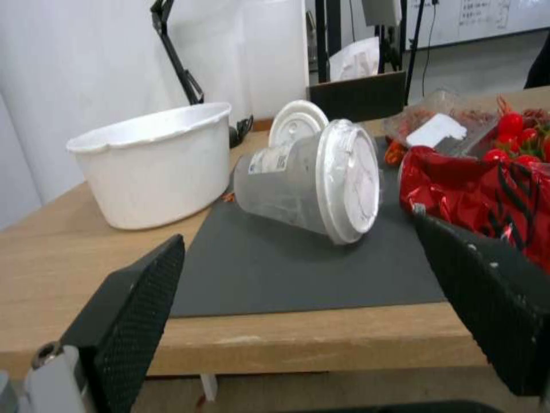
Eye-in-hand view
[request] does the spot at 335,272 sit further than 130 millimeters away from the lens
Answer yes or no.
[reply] Yes.
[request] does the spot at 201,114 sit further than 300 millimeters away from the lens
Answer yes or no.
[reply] Yes.
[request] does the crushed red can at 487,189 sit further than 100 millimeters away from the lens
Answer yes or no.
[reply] Yes.
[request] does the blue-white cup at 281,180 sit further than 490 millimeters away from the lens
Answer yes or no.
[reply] No.
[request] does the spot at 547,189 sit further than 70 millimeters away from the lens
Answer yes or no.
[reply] Yes.
